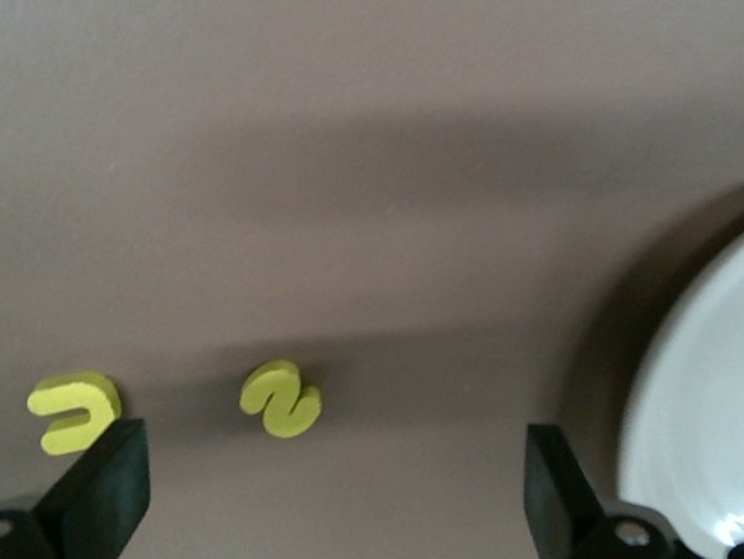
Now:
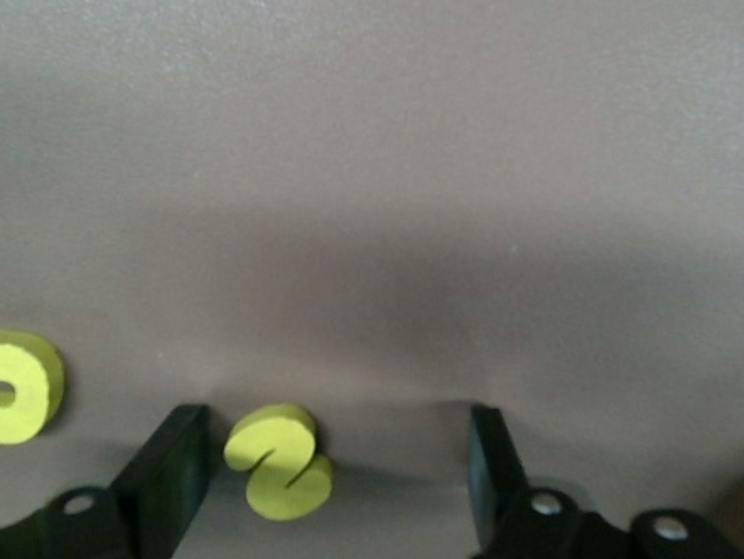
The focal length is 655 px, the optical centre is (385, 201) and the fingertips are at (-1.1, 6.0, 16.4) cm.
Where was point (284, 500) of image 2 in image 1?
[291, 423]
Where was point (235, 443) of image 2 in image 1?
[246, 395]
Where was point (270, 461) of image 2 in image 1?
[273, 401]
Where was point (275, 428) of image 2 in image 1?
[269, 379]
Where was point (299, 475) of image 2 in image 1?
[296, 404]
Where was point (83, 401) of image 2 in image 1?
[136, 402]
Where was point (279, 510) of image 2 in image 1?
[289, 430]
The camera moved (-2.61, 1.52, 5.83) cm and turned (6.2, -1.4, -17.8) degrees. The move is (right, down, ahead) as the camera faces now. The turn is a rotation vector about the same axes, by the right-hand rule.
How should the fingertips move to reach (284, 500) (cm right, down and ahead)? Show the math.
Match in image 1: (291, 423)
Lens distortion: small
With the camera's turn undone = (291, 423) rotated by (-6.2, 1.4, 17.8) degrees = (227, 464)
Disparity in x = 227 - 284 = -57 px
Pixels from centre = 227 - 385 = -158 px
Depth = (focal length * move right - pixels from centre * move ahead) / disparity = (655 * (-2.61) - (-158) * 5.83) / (-57) = (-1709.55 - (-921.14)) / (-57) = -788.41 / (-57) = 13.8 cm
Right of the camera = (x - centre x) * depth / focal length = (284 - 385) * 13.8 / 655 = -2.1 cm
Down from the camera = (y - centre y) * depth / focal length = (500 - 201) * 13.8 / 655 = 6.3 cm
Offset = (right, down, depth) - fingertips = (-2.1, 6.3, 13.8) - (-1.1, 6.0, 16.4) = (-1.0, 0.3, -2.6) cm
Between the fingers? maybe
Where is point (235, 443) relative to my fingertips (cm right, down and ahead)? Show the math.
Match in image 1: (246, 395)
Lens distortion: small
With the camera's turn undone = (246, 395) rotated by (-6.2, 1.4, 17.8) degrees = (193, 421)
Disparity in x = 193 - 235 = -42 px
Pixels from centre = 193 - 385 = -192 px
Depth = (focal length * move right - pixels from centre * move ahead) / disparity = (655 * (-2.61) - (-192) * 5.83) / (-42) = (-1709.55 - (-1119.36)) / (-42) = -590.19 / (-42) = 14.1 cm
Right of the camera = (x - centre x) * depth / focal length = (235 - 385) * 14.1 / 655 = -3.2 cm
Down from the camera = (y - centre y) * depth / focal length = (443 - 201) * 14.1 / 655 = 5.2 cm
Offset = (right, down, depth) - fingertips = (-3.2, 5.2, 14.1) - (-1.1, 6.0, 16.4) = (-2.1, -0.8, -2.3) cm
Between the fingers? maybe
